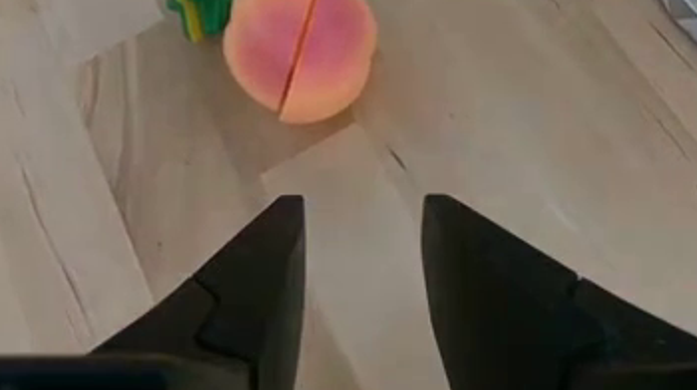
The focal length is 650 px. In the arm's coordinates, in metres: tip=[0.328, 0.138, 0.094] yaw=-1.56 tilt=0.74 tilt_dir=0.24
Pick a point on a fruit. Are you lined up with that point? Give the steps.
Fruit: at (301, 36)
Where the gripper would land, going straight down: (414, 282)
Offset right in the picture ≈ -0.028 m
Offset up in the picture ≈ 0.069 m
Picture right, in the arm's axes = (cos(yaw), sin(yaw)) = (cos(-1.56), sin(-1.56)) = (0.011, -1.000)
Picture up, in the arm's axes = (-sin(yaw), cos(yaw)) = (1.000, 0.011)
Move = offset right · picture right + offset up · picture up = -0.028 · (0.011, -1.000) + 0.069 · (1.000, 0.011) = (0.069, 0.029) m
Target = tip + move = (0.328, 0.138) + (0.069, 0.029) = (0.397, 0.167) m
Length of the move = √(0.069² + 0.029²) = 0.075 m
Lined up (within 0.02 m)? 0.075 ≥ 0.02, so no
